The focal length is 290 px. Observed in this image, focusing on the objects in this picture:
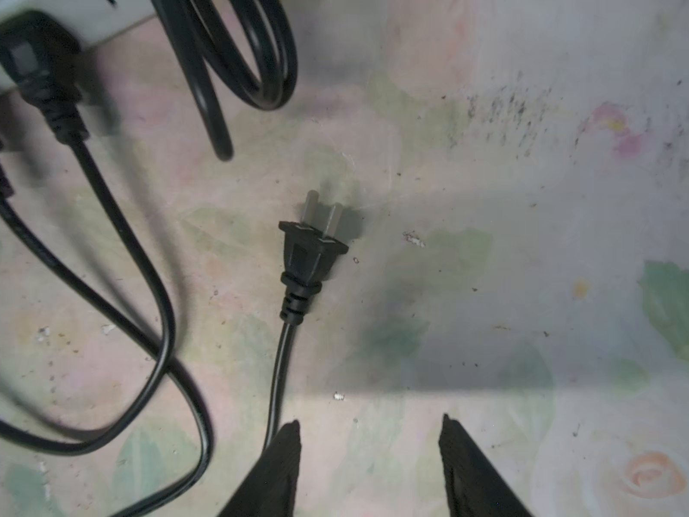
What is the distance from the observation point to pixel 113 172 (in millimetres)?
145

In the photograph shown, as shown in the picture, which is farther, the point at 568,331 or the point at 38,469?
the point at 38,469

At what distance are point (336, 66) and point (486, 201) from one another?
0.090m

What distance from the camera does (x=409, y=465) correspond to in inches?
5.44

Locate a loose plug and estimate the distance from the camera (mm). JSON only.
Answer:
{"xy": [310, 250], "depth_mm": 121}

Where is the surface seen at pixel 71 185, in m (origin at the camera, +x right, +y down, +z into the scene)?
(-0.129, -0.032, 0.147)

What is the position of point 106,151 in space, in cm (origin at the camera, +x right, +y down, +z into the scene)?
(-11.2, -4.7, 14.5)

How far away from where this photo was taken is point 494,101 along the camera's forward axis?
0.131 metres

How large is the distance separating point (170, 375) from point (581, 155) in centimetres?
21.6

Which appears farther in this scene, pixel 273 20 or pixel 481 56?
pixel 481 56

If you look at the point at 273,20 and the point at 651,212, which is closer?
the point at 273,20

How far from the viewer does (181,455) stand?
14.6 centimetres

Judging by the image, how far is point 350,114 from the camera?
136 mm

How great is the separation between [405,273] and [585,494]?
135 millimetres

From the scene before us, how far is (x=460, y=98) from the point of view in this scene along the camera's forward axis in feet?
0.433

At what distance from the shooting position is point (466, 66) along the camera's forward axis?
0.132 m

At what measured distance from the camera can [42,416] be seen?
0.497ft

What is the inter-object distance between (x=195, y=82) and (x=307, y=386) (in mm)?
120
